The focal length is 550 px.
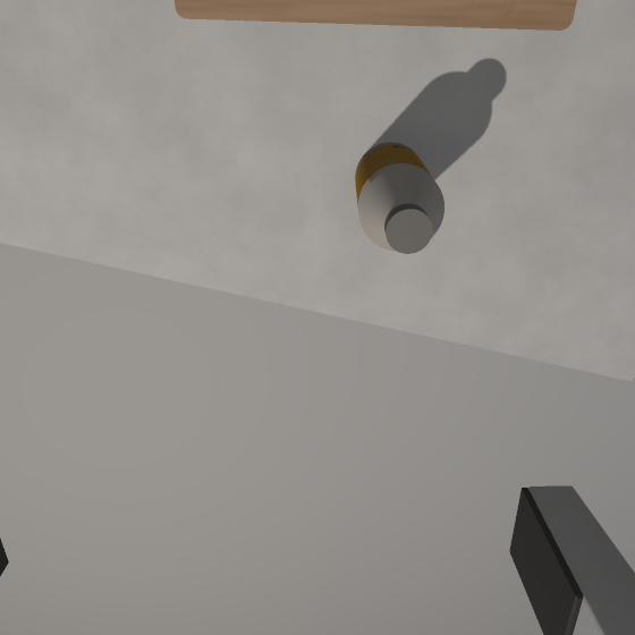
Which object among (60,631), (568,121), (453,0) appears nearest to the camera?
(453,0)

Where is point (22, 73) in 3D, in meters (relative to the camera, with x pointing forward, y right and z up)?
(0.465, -0.251, 0.207)

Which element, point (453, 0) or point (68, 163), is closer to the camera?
point (453, 0)

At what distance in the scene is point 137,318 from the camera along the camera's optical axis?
126.6 cm

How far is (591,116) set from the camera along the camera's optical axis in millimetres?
464

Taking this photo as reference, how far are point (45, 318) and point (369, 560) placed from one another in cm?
110.6

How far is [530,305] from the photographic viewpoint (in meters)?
0.545

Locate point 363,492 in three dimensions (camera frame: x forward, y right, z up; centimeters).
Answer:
(148.3, 12.4, -47.4)

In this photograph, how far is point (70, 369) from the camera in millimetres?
1336

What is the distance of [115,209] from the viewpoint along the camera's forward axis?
51.6 centimetres

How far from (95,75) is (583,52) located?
40.3 centimetres

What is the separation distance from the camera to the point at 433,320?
55.6 centimetres

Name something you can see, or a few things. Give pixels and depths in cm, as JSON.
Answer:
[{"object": "bottle", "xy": [397, 199], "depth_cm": 36.6}]

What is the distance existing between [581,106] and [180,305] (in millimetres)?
962

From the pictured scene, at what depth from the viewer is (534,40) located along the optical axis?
17.33 inches

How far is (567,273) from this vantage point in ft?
1.733

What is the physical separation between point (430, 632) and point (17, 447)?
135.6 centimetres

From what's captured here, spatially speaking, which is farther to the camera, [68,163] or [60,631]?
[60,631]
